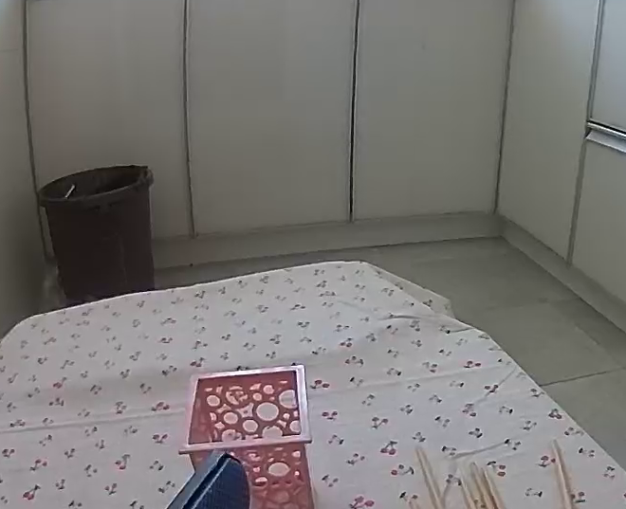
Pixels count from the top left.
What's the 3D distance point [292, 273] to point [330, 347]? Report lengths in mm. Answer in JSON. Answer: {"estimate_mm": 200}
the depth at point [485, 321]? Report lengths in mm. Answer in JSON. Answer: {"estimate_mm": 1159}
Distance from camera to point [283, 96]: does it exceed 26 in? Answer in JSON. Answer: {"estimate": true}
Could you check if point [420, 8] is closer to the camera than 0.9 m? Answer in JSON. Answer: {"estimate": false}
